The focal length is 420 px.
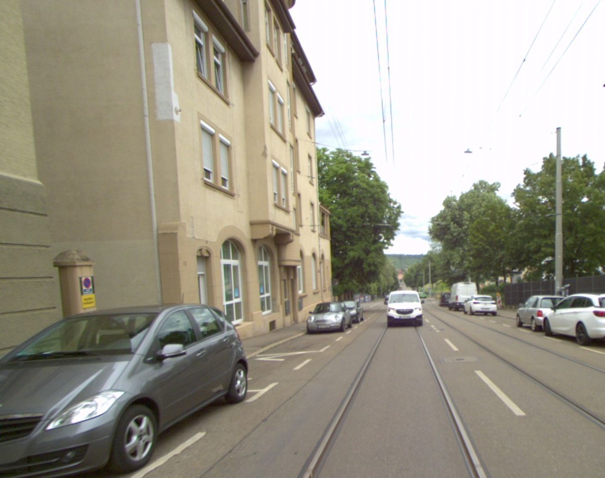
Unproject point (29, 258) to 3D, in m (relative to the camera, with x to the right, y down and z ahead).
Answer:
(-4.23, 0.41, 8.04)

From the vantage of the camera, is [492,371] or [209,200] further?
[209,200]

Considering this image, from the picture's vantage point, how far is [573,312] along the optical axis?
10.5 meters

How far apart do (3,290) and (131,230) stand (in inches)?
223

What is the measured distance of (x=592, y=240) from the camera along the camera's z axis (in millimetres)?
31060

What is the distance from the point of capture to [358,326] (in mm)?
22519

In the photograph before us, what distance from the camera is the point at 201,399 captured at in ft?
18.0

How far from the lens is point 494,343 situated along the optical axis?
467 inches

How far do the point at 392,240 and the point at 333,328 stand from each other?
26.6 m

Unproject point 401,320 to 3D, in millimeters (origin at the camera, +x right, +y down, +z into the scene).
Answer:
(4797, 3878, 19504)

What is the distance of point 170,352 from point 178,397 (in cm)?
85

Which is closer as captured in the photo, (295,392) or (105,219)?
(295,392)

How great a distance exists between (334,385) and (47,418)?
4879 mm

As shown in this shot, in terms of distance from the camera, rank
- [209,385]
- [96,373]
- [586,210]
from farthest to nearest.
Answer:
[586,210] → [209,385] → [96,373]

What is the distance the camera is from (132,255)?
13.0m

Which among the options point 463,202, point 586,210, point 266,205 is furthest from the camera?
point 463,202

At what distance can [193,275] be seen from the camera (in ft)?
43.3

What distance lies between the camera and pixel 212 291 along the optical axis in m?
14.5

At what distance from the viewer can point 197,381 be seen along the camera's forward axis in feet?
18.0

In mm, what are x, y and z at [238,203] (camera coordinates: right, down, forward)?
(-2153, -1231, 17151)

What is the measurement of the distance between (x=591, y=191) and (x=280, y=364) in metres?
31.4

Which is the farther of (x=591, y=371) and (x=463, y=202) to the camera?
(x=463, y=202)

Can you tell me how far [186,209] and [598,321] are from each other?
38.5 ft
